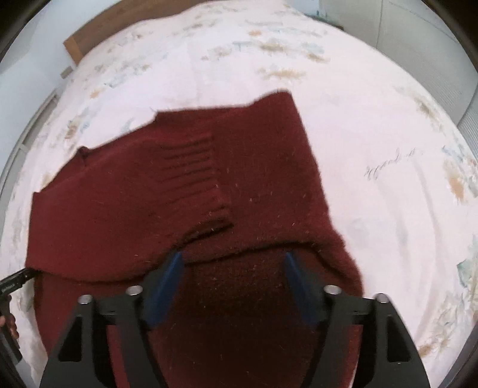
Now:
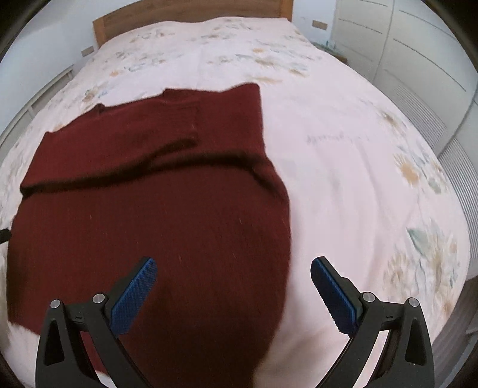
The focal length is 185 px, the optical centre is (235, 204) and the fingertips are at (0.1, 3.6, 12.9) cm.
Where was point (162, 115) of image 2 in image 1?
[166, 168]
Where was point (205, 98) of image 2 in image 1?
[218, 125]
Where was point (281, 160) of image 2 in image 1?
[347, 222]
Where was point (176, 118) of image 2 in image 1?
[189, 174]
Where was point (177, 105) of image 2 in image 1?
[182, 147]
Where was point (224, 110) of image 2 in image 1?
[256, 149]
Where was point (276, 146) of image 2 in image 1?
[338, 198]
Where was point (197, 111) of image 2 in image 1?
[217, 156]
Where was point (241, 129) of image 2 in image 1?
[293, 187]
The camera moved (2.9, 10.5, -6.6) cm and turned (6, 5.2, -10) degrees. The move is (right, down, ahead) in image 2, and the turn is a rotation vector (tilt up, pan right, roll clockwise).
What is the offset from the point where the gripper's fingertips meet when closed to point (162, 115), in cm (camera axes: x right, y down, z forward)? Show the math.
In image 1: (166, 168)
Lens distortion: too large to triangulate
Depth by eye: about 25.4 cm
Right of the camera: about -11.6 cm
Down from the camera: about -14.2 cm
From the fingertips = (right, down, depth) - fingertips = (-11.6, -14.2, 25.4) - (0.1, 3.6, 12.9) = (-11.7, -17.8, 12.5) cm
Between the fingers? no
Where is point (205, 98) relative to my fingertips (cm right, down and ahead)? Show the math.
In image 1: (218, 125)
Lens distortion: too large to triangulate
Depth by eye: about 27.1 cm
Right of the camera: about -5.2 cm
Down from the camera: about -17.9 cm
From the fingertips = (right, down, depth) - fingertips = (-5.2, -17.9, 27.1) - (0.1, 3.6, 12.9) = (-5.3, -21.5, 14.2) cm
Between the fingers? no
